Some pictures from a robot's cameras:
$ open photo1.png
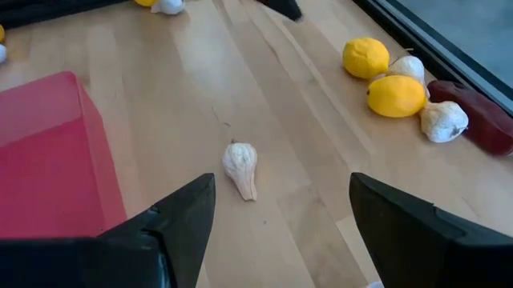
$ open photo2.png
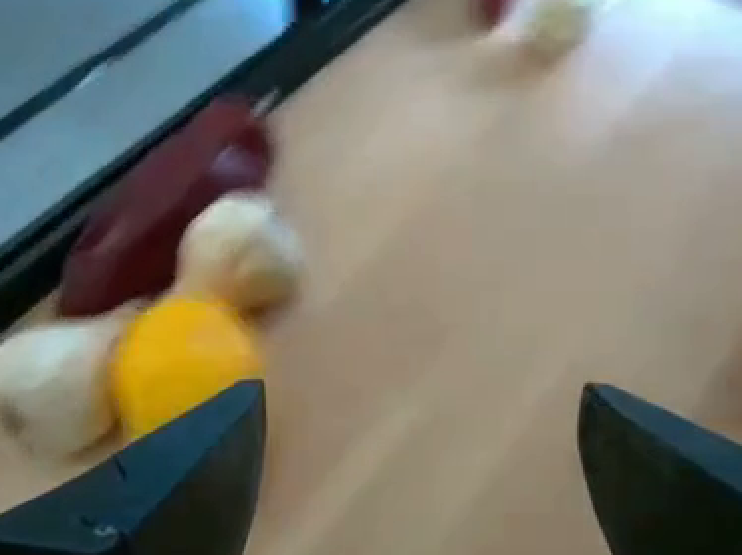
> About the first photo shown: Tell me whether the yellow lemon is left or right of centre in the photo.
Right.
